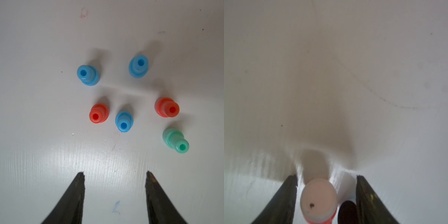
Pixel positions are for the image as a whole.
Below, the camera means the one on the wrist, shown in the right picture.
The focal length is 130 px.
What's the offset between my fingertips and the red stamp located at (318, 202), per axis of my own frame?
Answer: left: 0.5 cm, down: 0.1 cm, back: 1.3 cm
